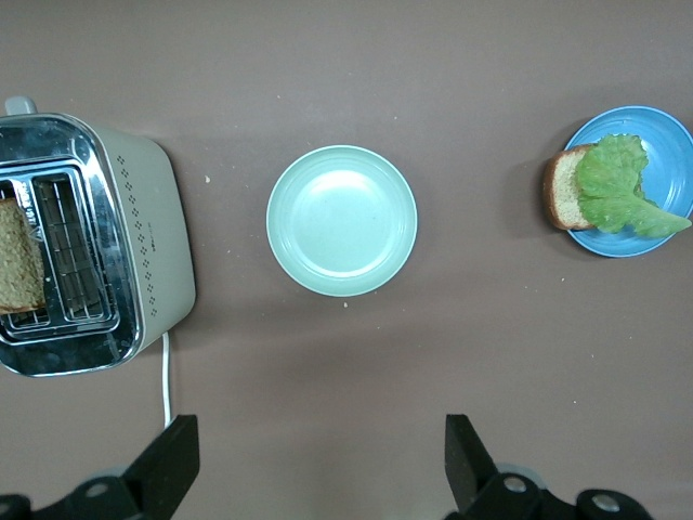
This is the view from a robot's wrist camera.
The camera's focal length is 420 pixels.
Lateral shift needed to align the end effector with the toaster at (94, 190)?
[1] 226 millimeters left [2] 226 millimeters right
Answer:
[1] 226 millimeters left
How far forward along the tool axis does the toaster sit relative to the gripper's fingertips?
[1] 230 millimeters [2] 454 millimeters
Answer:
[1] 230 millimeters
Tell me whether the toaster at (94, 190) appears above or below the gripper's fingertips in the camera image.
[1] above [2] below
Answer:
[1] above
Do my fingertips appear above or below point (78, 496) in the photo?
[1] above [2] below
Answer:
[1] above
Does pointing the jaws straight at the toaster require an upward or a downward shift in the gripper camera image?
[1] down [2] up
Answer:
[2] up
